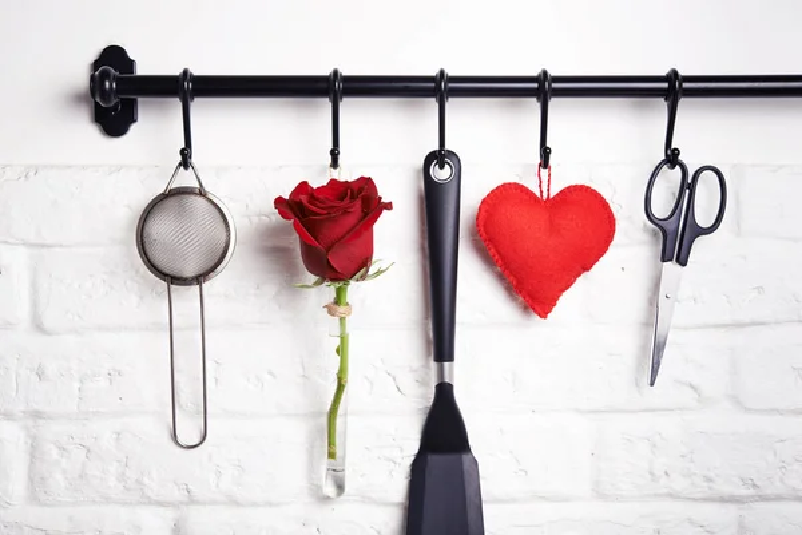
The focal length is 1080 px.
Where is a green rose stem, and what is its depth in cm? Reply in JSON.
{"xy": [340, 371], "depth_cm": 68.5}
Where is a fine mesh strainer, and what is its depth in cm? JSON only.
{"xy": [185, 254], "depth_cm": 68.0}
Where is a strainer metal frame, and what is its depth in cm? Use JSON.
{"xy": [187, 281], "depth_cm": 68.5}
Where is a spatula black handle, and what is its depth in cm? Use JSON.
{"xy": [443, 248], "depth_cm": 67.8}
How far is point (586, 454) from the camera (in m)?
0.726
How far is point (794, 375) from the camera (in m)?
0.728
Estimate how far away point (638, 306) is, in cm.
71.9
